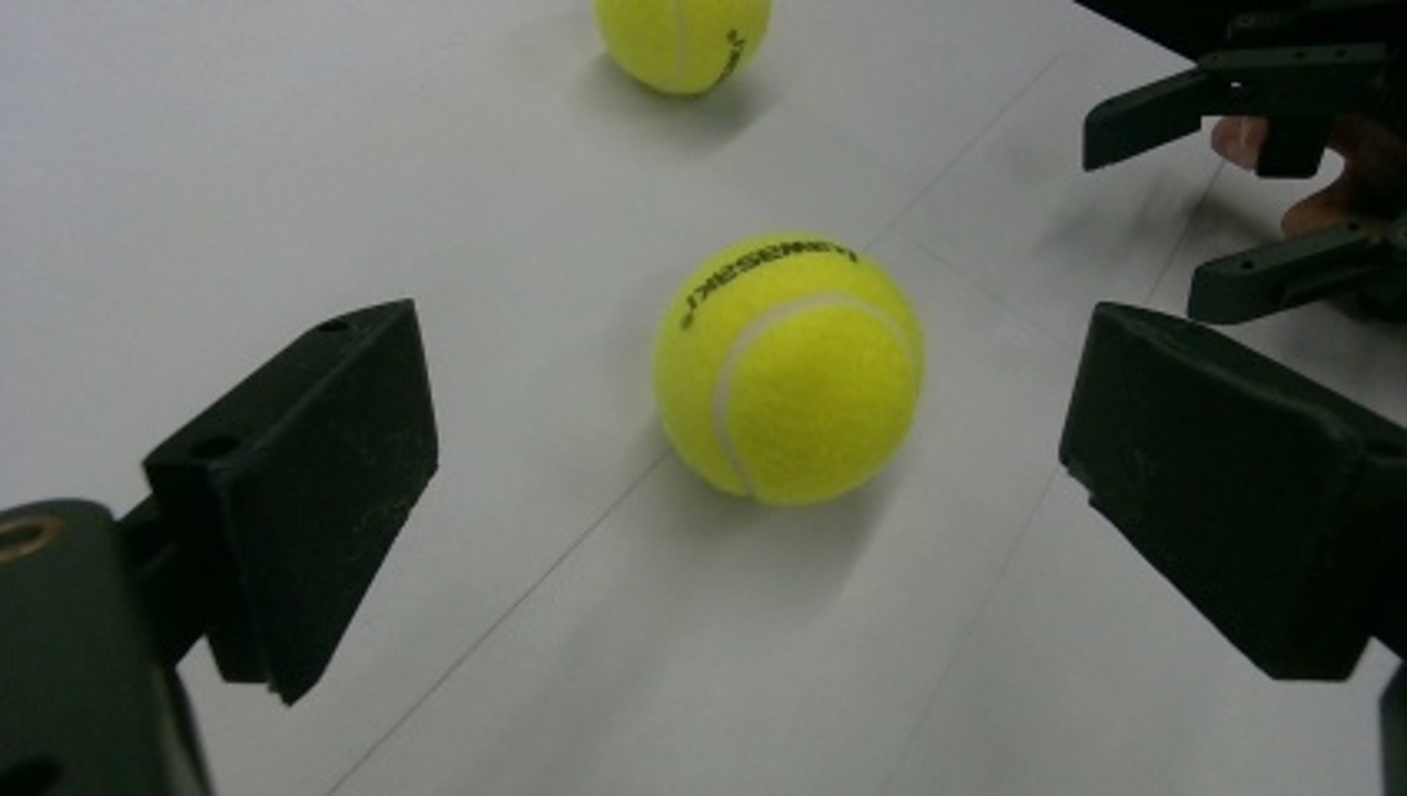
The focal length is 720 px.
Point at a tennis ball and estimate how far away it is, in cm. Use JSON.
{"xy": [788, 343], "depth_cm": 15.1}
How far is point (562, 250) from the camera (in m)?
0.23
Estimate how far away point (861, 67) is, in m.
0.33
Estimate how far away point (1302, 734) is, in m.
0.19
